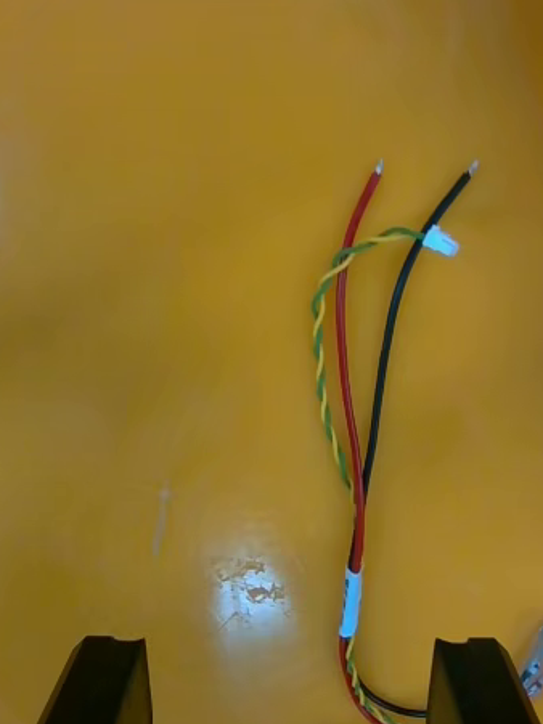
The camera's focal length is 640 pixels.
how far between the spot at pixel (204, 414) and the spot at pixel (113, 352)
(in mm) ~26 mm
What is the direct line distance between the spot at pixel (92, 267) and the spot at pixel (145, 400) (mm)? ~34 mm
From where this photo was taken, how far away is the spot at pixel (145, 400) (mm)? ~153 mm
Is the spot at pixel (124, 48) further back in the scene than the spot at pixel (299, 466)? (yes/no) no
Which is the more faraway one, the spot at pixel (113, 352) or the spot at pixel (351, 610)? the spot at pixel (351, 610)
distance the spot at pixel (351, 610) and the spot at pixel (299, 466)
(in mm) ~46 mm
how far away is the spot at pixel (92, 267) from the camera in this shot
(in mm) ~140 mm
Less than 100 mm from the camera: is that where the spot at pixel (204, 414) is? (yes/no) no
